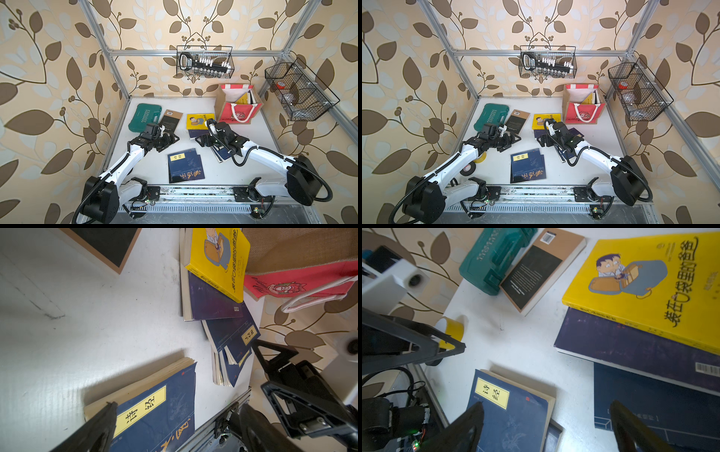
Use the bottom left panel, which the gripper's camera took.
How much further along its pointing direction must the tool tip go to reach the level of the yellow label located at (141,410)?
Roughly 5.5 cm.
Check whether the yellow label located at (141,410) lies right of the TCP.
No.
